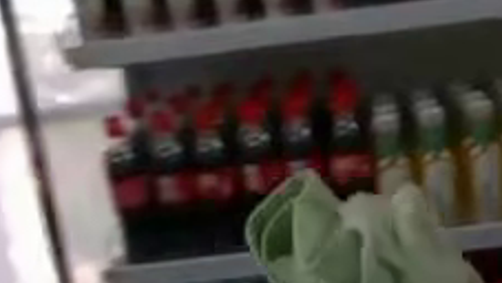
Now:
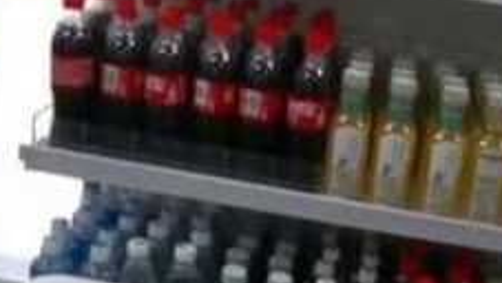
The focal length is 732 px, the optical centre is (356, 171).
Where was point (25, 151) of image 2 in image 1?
[108, 275]
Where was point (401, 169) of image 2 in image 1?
[449, 191]
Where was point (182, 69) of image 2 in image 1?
[228, 160]
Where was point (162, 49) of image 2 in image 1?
[204, 148]
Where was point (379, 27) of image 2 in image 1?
[393, 70]
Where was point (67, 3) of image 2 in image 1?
[111, 132]
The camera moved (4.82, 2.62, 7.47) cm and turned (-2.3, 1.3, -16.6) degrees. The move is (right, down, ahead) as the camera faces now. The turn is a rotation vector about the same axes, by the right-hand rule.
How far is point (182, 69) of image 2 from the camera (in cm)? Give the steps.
Same point in image 1: (228, 160)
Lens distortion: small
Without the rotation = (228, 160) rotated by (2.3, -1.3, 16.6) degrees = (224, 92)
Disparity in x = 224 − 182 = 42 px
Pixels from centre = 224 − 356 = -132 px
Depth = (focal length × move right − pixels from centre × move ahead) / disparity = (732 × 4.82 − (-132) × 7.47) / 42 = (3528.24 − (-986.04)) / 42 = 4514.28 / 42 = 107.5 cm
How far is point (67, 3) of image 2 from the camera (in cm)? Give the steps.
Same point in image 1: (111, 132)
Lens distortion: small
Without the rotation = (111, 132) rotated by (2.3, -1.3, 16.6) degrees = (117, 31)
Disparity in x = 117 − 67 = 50 px
Pixels from centre = 117 − 356 = -239 px
Depth = (focal length × move right − pixels from centre × move ahead) / disparity = (732 × 4.82 − (-239) × 7.47) / 50 = (3528.24 − (-1785.33)) / 50 = 5313.57 / 50 = 106.3 cm
